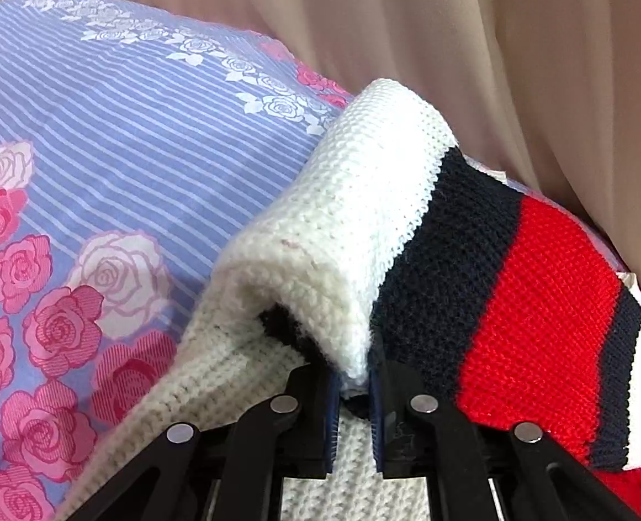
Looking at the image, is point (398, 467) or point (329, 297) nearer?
point (398, 467)

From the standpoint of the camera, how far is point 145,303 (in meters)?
0.120

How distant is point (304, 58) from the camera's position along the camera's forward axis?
31.2 cm

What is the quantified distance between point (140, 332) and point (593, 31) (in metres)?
0.340

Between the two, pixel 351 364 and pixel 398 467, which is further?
pixel 351 364

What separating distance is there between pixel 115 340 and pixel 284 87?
0.670ft

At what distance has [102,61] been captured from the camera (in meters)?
0.179

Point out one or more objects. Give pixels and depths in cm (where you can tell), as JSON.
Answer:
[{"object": "knit sweater", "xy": [508, 278]}, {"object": "rose-print bedsheet", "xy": [77, 140], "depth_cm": 14.4}, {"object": "beige curtain", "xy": [519, 3], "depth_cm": 18.3}]

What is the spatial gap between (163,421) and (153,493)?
0.145ft

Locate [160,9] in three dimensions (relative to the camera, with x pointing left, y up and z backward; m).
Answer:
(0.194, 0.285, -0.282)

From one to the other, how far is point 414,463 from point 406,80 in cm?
32.1

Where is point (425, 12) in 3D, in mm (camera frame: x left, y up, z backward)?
(-86, 214, -226)

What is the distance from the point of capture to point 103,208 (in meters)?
0.132

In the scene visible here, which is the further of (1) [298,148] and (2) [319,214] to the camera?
(1) [298,148]

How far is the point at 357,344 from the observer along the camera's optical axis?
0.099 meters

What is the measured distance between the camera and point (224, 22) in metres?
0.297

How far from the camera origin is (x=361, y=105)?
0.529 ft

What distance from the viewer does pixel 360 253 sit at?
0.111m
